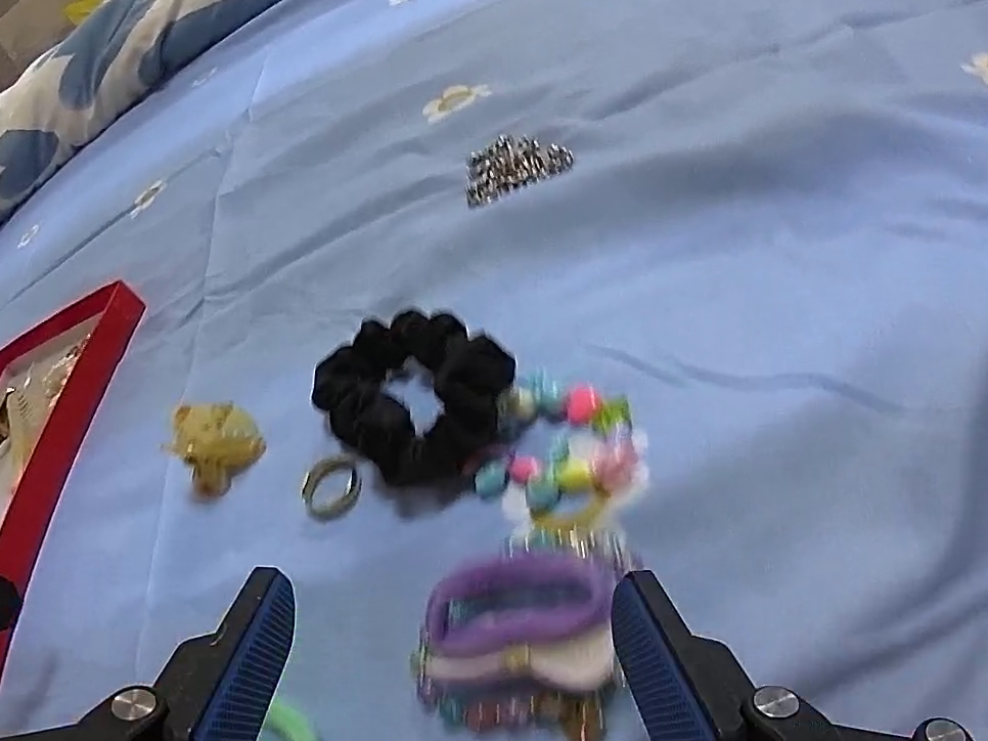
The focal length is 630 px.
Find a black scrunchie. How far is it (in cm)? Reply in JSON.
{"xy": [470, 372], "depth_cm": 19.6}
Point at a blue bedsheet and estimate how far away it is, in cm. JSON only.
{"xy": [896, 237], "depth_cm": 17.6}
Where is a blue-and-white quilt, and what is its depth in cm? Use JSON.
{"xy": [209, 2], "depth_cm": 72.6}
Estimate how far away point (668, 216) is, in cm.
23.1
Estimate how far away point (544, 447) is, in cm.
19.3
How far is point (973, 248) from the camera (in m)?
0.157
